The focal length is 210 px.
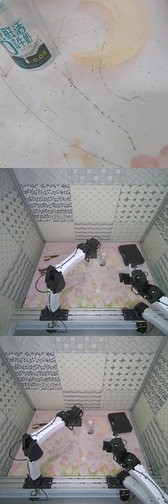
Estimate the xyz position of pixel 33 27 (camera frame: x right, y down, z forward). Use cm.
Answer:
(-6.5, -6.9, 28.4)

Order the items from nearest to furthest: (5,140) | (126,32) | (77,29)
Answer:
1. (5,140)
2. (126,32)
3. (77,29)

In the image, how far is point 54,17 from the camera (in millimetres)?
395

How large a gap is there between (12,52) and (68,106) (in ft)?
0.341

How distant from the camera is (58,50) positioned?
0.362m

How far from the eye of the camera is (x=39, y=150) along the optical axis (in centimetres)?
29.7

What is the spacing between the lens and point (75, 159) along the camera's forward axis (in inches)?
11.10

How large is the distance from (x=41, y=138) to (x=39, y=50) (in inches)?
4.59

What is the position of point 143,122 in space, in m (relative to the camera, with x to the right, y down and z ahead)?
(0.080, 0.048, 0.280)

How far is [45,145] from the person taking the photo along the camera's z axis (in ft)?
0.981

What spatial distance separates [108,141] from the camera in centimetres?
28.1

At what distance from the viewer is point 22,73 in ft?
1.176

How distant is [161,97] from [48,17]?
0.796 ft

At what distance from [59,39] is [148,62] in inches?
6.07

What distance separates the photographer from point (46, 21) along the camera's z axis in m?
0.395

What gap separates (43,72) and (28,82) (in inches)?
1.09

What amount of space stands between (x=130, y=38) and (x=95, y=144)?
6.53 inches

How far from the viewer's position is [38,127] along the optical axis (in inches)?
12.30

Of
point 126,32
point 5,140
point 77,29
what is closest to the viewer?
point 5,140

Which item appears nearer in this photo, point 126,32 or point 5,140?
point 5,140

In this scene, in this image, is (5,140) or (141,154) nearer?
(141,154)

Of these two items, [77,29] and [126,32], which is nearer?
[126,32]

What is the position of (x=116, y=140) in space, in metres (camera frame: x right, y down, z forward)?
(0.044, 0.070, 0.279)
